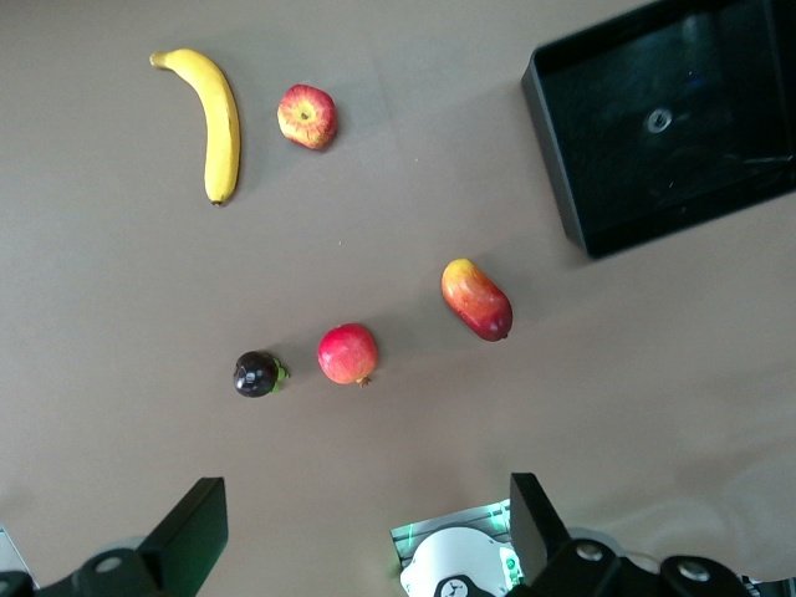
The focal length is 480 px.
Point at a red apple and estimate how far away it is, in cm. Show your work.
Position in the image: (305, 112)
Edges: (280, 103), (336, 129)
Span in pixels = sqrt((336 - 280)^2 + (129 - 103)^2) = 62 px
Physical span ≈ 7.0 cm
Depth = focal length * physical span / span in pixels = 480 * 7.0 / 62 = 54.2 cm
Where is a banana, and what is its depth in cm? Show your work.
Position in the image: (192, 65)
Edges: (179, 49), (235, 181)
Span in pixels = sqrt((235 - 179)^2 + (181 - 49)^2) = 143 px
Physical span ≈ 16.7 cm
Depth = focal length * physical span / span in pixels = 480 * 16.7 / 143 = 56.1 cm
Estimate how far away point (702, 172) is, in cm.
62.0
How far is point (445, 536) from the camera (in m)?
0.739
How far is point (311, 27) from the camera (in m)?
0.586
